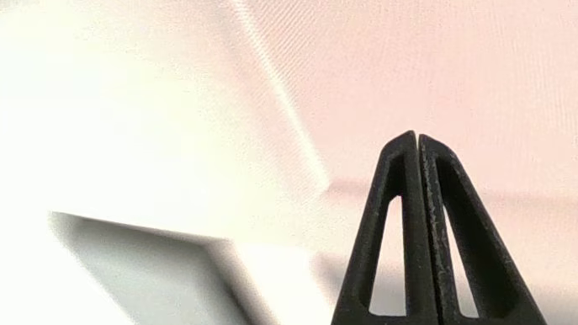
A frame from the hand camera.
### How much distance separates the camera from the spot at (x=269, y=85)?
24.3 cm.

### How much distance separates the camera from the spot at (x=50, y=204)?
46.1 cm.

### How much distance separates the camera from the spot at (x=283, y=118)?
25.0 cm.

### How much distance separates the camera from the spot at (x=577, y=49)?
16.0 cm.

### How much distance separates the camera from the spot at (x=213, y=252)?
37.3 cm.

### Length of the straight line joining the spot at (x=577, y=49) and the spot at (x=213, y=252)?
27.2 cm or so.

